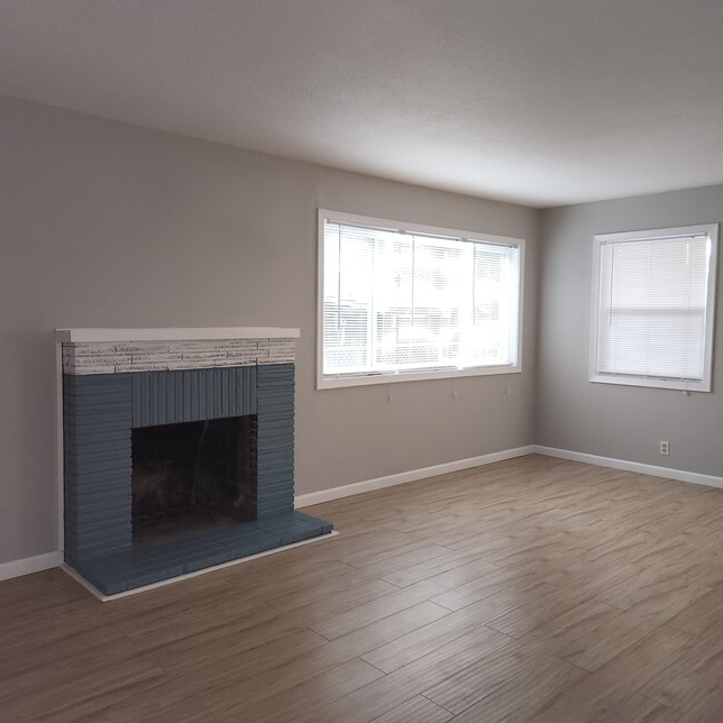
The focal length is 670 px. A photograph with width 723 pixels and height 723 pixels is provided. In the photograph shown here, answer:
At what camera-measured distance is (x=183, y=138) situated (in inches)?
159

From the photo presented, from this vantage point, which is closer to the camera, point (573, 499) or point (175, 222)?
point (175, 222)

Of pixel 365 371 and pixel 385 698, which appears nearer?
pixel 385 698

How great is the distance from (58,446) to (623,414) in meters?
4.75

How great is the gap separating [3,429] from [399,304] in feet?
9.95

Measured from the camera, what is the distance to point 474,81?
10.1 feet

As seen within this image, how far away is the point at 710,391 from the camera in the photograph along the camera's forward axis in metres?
5.51

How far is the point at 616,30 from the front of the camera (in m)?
2.52

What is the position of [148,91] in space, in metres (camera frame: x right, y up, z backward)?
(-1.04, 1.32, -3.24)

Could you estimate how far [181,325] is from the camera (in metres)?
4.09

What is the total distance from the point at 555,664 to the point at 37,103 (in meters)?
3.64

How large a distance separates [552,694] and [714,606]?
4.24 ft

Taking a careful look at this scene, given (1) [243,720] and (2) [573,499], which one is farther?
(2) [573,499]

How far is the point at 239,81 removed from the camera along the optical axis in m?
3.08

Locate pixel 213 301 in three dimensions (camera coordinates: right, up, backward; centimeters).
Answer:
(-94, 38, -425)

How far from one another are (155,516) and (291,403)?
112cm

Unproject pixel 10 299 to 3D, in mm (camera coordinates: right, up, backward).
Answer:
(-1812, 322, -3435)

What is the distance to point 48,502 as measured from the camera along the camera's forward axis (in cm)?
360

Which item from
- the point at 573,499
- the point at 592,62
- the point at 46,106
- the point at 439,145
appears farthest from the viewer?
the point at 573,499

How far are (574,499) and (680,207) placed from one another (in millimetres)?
2642

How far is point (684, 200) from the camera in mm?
5611

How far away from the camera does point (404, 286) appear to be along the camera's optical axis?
545 cm

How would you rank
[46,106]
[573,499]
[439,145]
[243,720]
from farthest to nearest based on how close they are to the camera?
[573,499] → [439,145] → [46,106] → [243,720]
